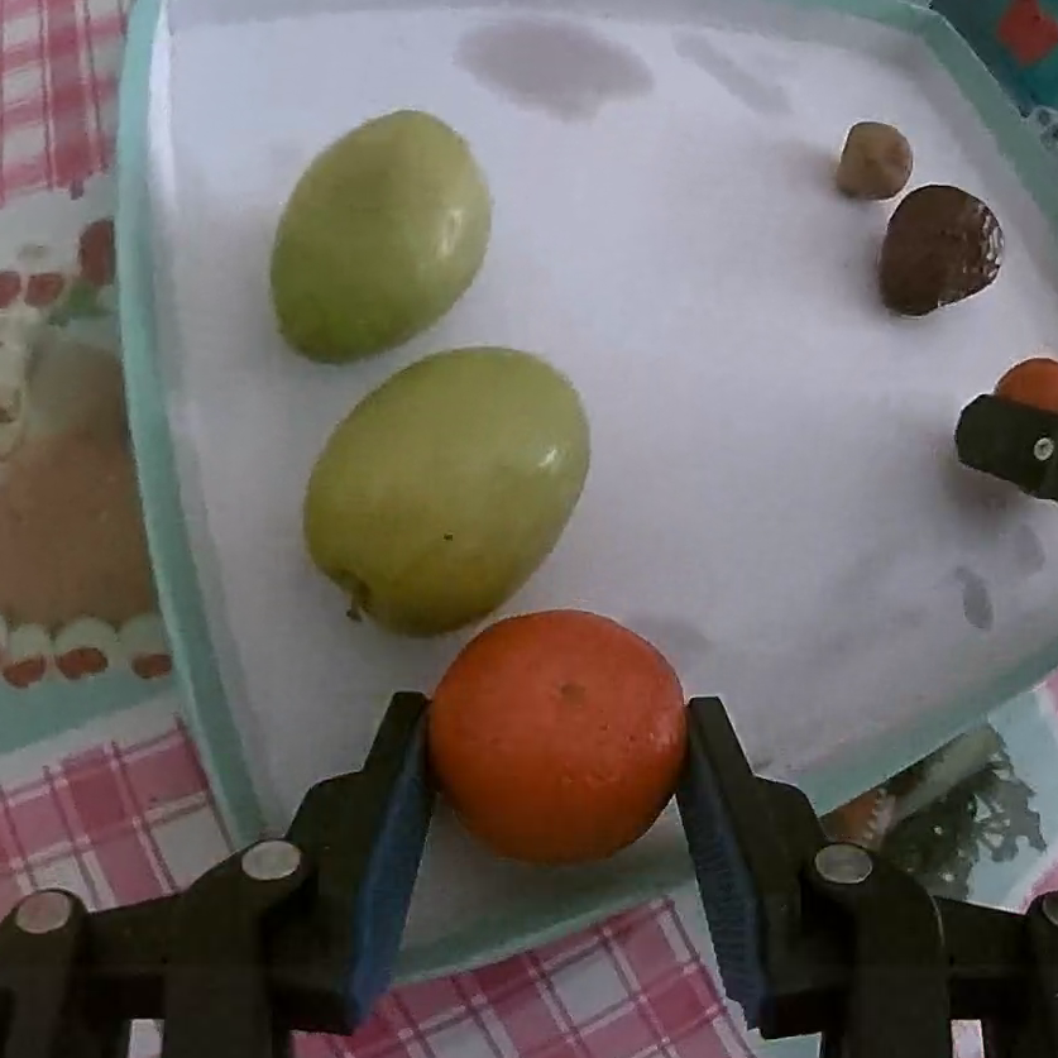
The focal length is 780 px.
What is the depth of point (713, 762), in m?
0.097
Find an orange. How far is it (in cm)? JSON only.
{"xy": [558, 724], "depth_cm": 10.1}
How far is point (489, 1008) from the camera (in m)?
0.116
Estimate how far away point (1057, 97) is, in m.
0.303
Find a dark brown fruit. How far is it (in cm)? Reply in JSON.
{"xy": [944, 239], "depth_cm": 18.3}
